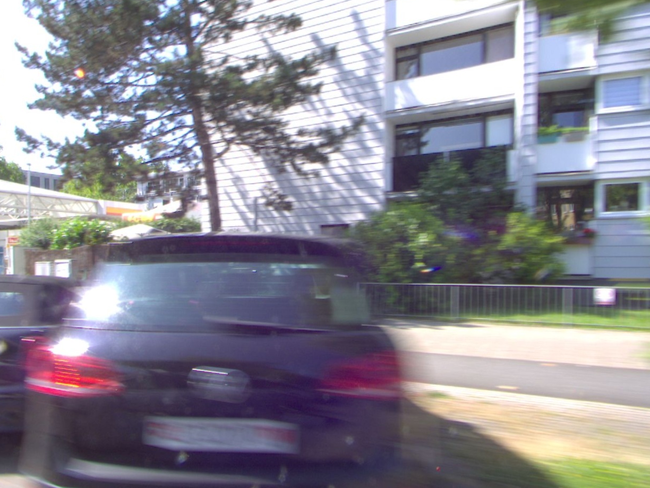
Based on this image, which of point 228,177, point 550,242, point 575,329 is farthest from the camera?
point 228,177

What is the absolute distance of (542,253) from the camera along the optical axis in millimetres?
13245

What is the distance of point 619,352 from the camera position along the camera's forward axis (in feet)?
28.1

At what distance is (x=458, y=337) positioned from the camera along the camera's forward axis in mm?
9863

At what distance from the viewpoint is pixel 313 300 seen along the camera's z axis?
8.12 feet

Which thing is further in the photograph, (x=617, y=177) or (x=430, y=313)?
(x=617, y=177)

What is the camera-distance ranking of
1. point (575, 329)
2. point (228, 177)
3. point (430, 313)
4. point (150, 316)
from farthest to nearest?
point (228, 177) → point (430, 313) → point (575, 329) → point (150, 316)

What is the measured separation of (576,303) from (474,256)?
331cm

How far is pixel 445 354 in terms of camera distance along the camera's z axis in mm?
8419

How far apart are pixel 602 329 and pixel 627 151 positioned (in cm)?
609

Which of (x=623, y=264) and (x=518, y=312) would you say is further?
(x=623, y=264)

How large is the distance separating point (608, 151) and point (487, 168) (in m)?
2.90

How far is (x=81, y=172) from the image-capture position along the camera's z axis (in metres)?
13.0

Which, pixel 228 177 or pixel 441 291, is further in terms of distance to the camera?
pixel 228 177

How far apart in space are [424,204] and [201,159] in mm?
7913

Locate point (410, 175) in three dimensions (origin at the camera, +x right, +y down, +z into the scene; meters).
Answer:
(2.79, -2.17, 18.06)

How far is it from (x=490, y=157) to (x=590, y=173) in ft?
8.17

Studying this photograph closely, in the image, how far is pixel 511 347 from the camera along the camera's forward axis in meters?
8.82

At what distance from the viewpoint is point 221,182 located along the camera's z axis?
2137 cm

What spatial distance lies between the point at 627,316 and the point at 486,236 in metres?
3.65

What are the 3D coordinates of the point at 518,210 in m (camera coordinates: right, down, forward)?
(5.04, -0.84, 14.65)

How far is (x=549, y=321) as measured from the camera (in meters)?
11.4

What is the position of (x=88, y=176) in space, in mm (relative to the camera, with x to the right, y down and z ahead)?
(-6185, -1725, 13102)
